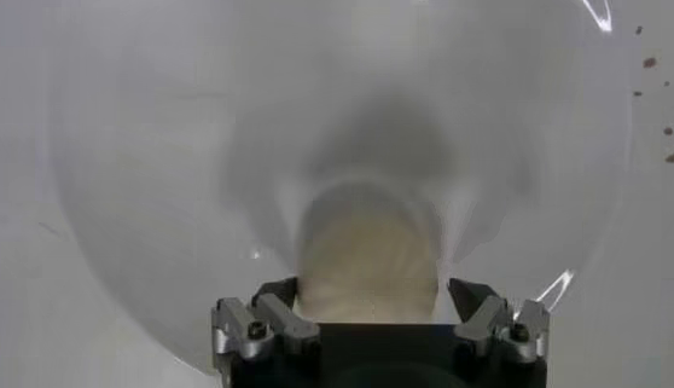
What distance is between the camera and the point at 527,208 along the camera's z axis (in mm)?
246

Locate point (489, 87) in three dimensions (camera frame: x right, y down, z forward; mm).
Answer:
(93, -64, 238)

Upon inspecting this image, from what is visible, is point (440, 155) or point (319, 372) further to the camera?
point (440, 155)

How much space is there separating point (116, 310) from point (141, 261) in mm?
34

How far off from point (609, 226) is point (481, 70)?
0.131 meters

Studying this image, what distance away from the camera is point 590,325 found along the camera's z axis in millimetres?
254

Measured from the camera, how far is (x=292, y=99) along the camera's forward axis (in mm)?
236

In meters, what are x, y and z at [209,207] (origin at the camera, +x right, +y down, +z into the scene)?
(-0.075, 0.008, 0.241)

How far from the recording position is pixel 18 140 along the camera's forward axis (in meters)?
0.235

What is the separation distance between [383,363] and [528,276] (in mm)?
152

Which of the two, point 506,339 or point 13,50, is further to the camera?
point 13,50

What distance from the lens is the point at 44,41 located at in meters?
0.231

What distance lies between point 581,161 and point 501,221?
6.3 cm

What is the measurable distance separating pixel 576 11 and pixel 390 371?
0.739ft

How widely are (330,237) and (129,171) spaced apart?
0.400 ft

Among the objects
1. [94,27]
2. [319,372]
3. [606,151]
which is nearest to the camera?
[319,372]

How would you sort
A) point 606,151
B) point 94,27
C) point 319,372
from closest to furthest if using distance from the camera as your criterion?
point 319,372 < point 94,27 < point 606,151

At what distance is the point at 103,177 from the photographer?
234 mm

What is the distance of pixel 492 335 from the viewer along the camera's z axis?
6.04 inches

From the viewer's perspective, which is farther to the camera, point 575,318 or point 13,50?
point 575,318

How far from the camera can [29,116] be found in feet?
0.768

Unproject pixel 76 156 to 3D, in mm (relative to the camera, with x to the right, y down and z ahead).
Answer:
(-145, -21, 230)

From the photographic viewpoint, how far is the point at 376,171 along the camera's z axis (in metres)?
0.242
